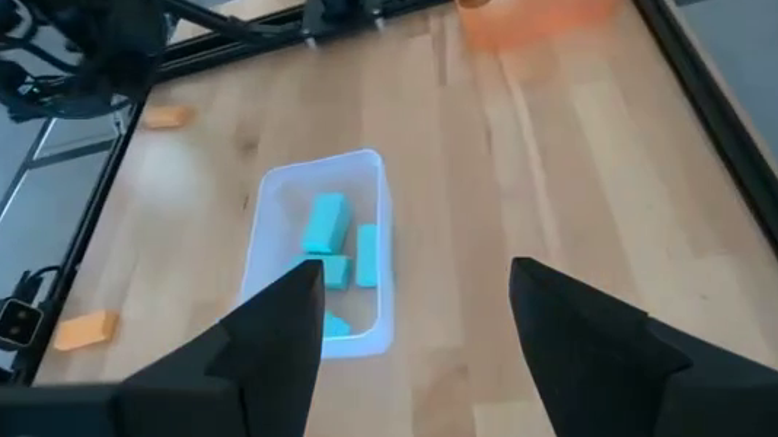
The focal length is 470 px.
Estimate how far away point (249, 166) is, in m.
0.607
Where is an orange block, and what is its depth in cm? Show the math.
Location: (89, 329)
Endpoints: (55, 338), (117, 322)
Size in the image = √((117 − 55)² + (338 − 322)²) = 64 px
Actual size ≈ 7.2 cm
Depth = focal length × actual size ÷ size in the image = 470 × 7.2 ÷ 64 = 52.9 cm
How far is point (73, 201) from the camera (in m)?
2.194
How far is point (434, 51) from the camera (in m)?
0.624
